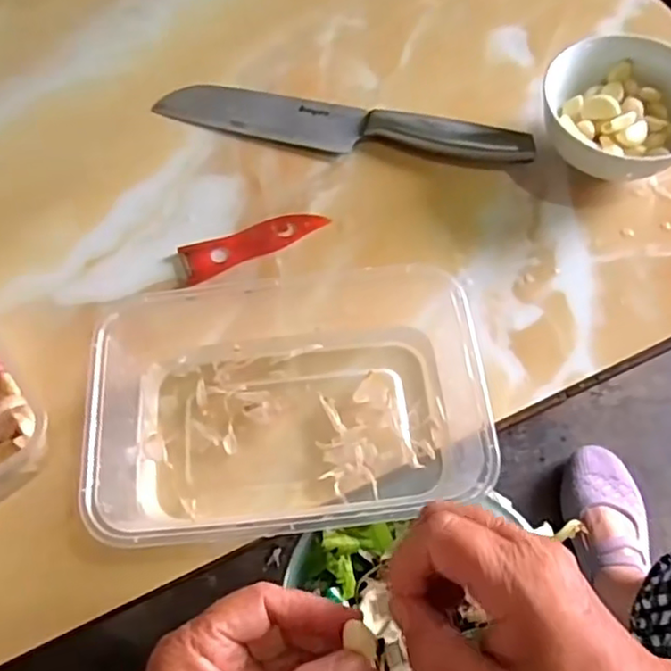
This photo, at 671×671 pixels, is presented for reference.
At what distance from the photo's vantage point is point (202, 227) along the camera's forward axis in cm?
46.0

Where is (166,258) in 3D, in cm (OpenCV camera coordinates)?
(-11.9, -5.4, 45.1)

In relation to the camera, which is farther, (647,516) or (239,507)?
(647,516)

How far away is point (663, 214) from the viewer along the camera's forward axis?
446 millimetres

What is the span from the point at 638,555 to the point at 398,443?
421 mm

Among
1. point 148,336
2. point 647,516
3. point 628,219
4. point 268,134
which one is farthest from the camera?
point 647,516

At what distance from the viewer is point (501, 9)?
1.793 ft

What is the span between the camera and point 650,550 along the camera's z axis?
2.182 ft

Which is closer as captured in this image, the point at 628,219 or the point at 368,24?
the point at 628,219

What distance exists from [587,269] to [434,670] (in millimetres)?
287

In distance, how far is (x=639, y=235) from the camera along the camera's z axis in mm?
439

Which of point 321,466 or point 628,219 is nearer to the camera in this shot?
point 321,466

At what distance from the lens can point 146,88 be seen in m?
0.519

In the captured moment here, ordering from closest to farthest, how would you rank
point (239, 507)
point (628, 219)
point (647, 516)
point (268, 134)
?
point (239, 507) → point (628, 219) → point (268, 134) → point (647, 516)

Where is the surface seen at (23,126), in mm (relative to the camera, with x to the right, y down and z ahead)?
(-246, -165, 504)

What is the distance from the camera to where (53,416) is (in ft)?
1.309

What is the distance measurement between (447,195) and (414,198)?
0.078ft

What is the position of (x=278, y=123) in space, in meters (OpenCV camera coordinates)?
(-0.044, -0.164, 0.493)

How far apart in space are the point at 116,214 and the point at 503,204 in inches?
11.04

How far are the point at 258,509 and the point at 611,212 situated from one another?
31.3 centimetres

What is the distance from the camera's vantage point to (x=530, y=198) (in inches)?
17.92

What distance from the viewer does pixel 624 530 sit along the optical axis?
661 millimetres

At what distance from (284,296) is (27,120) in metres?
0.269
